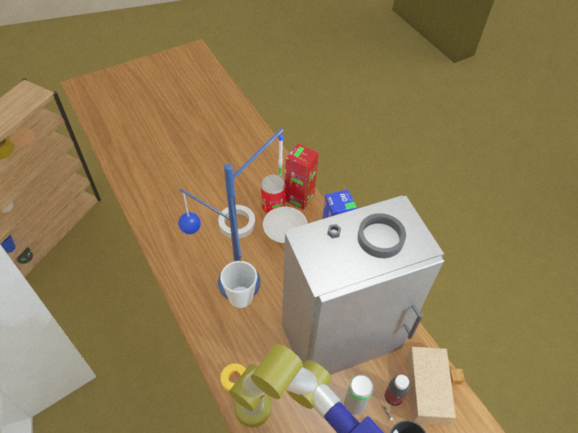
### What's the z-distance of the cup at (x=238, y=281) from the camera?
1.17 m

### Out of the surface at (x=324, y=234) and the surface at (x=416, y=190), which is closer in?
The surface at (x=324, y=234)

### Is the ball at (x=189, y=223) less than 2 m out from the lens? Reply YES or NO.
YES

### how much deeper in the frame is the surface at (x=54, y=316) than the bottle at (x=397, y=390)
1.10 m

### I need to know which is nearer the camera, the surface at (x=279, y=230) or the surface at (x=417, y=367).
The surface at (x=417, y=367)

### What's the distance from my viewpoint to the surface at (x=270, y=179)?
1.61 m

